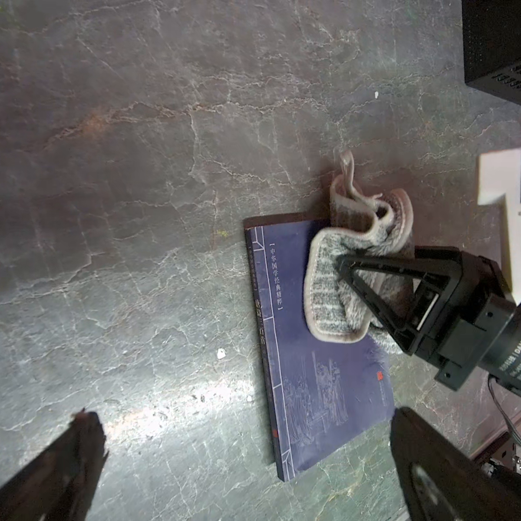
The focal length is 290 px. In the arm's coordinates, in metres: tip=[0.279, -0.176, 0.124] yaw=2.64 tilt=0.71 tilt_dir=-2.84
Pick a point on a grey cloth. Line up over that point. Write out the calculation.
Grey cloth: at (370, 223)
Where the gripper would land: (158, 344)
Gap right in the image ≈ 0.138 m
Gap up in the image ≈ 0.077 m
Image right, in the arm's axes = (cos(yaw), sin(yaw)) = (cos(2.64), sin(2.64)) = (-0.877, 0.481)
Image up, in the arm's axes = (-sin(yaw), cos(yaw)) = (-0.481, -0.877)
Move = gap right × image right + gap up × image up = 0.138 × (-0.877, 0.481) + 0.077 × (-0.481, -0.877) = (-0.158, -0.001) m
New position = tip + move = (0.279, -0.176) + (-0.158, -0.001) = (0.121, -0.177) m
Distance to move = √((-0.158)² + (-0.001)²) = 0.158 m
Lined up to begin with (within 0.02 m)? 0.158 ≥ 0.02, so no
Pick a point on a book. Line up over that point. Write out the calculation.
Book: at (327, 382)
Where the gripper would land: (158, 344)
Gap right in the image ≈ 0.141 m
Gap up in the image ≈ -0.048 m
Image right, in the arm's axes = (cos(yaw), sin(yaw)) = (cos(2.64), sin(2.64)) = (-0.877, 0.481)
Image up, in the arm's axes = (-sin(yaw), cos(yaw)) = (-0.481, -0.877)
Move = gap right × image right + gap up × image up = 0.141 × (-0.877, 0.481) + (-0.048) × (-0.481, -0.877) = (-0.101, 0.110) m
New position = tip + move = (0.279, -0.176) + (-0.101, 0.110) = (0.178, -0.066) m
Distance to move = √((-0.101)² + 0.110²) = 0.149 m
Lined up to begin with (within 0.02 m)? 0.149 ≥ 0.02, so no
